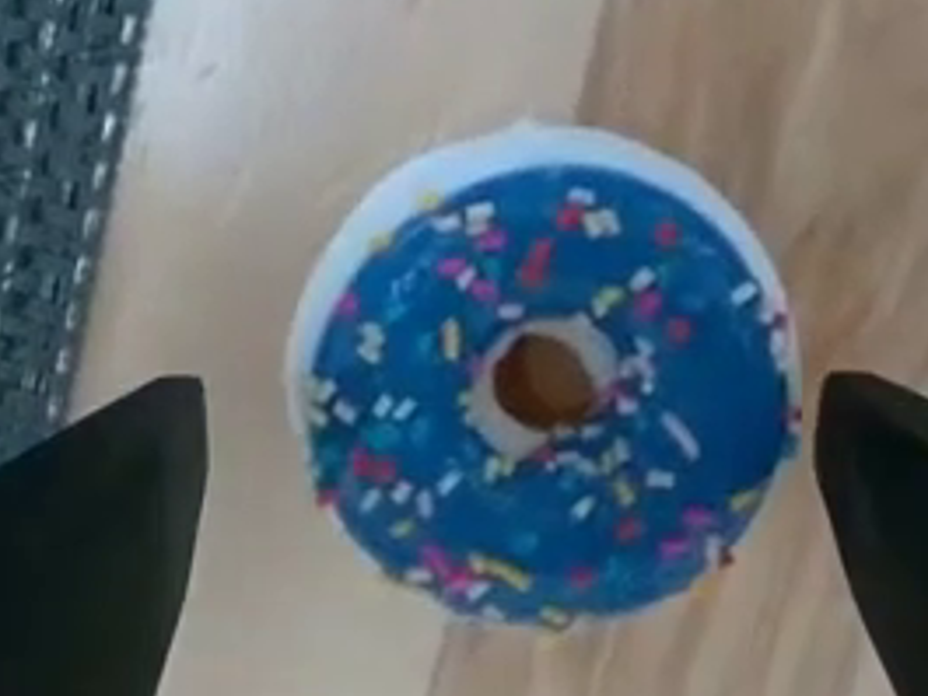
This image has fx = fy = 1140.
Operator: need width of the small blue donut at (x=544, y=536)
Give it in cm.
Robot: ~4.3 cm
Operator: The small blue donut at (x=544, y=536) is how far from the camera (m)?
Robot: ~0.106 m
